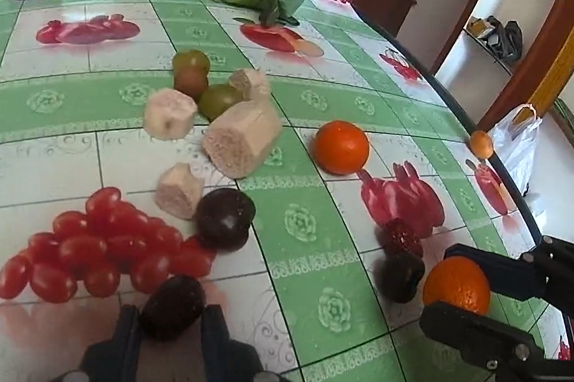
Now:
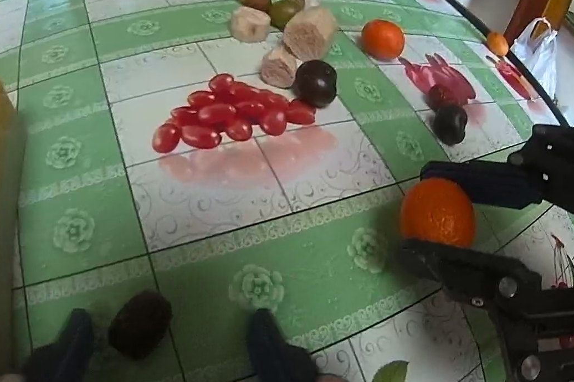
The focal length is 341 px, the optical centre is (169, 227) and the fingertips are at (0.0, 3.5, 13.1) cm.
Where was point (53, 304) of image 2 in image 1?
out of view
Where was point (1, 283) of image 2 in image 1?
out of view
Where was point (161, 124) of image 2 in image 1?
[13, 256]
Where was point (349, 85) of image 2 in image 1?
[277, 216]
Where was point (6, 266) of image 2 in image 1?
out of view
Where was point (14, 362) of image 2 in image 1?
out of view
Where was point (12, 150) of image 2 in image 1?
out of view
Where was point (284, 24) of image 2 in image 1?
[213, 118]
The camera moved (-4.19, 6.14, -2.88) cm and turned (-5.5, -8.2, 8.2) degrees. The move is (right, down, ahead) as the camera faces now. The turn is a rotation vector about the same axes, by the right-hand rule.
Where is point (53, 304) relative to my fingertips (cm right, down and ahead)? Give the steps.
In image 1: out of view, so can't triangulate
Depth: about 13.6 cm
Right of the camera: about -4.9 cm
Down from the camera: about 3.3 cm
From the fingertips = (right, down, depth) - fingertips = (-4.9, 3.3, 13.6) - (0.0, 3.5, 13.1) = (-4.9, -0.2, 0.5) cm
Between the fingers? maybe
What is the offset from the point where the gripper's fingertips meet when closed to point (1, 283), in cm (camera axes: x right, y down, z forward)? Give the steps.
In image 1: out of view, so can't triangulate
Depth: about 12.5 cm
Right of the camera: about -6.8 cm
Down from the camera: about 2.3 cm
From the fingertips = (right, down, depth) - fingertips = (-6.8, 2.3, 12.5) - (0.0, 3.5, 13.1) = (-6.8, -1.2, -0.6) cm
Between the fingers? no
